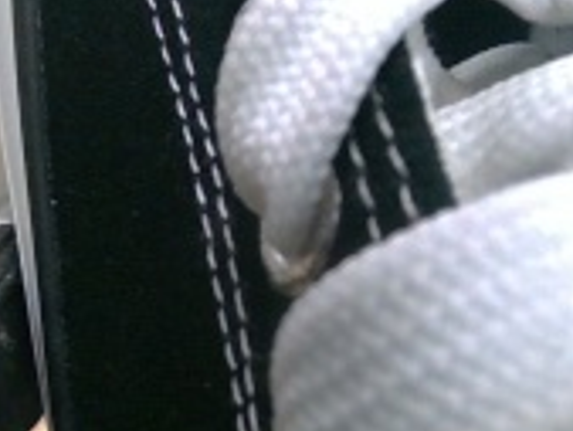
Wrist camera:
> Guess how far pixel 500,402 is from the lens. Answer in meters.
~0.048 m
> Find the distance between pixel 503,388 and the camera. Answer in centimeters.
~4.9 cm
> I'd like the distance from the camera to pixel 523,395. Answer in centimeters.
~4.8 cm
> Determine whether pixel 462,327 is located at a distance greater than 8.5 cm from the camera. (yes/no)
no
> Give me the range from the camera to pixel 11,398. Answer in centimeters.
~8.6 cm
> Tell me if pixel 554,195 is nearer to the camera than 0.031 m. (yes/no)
no
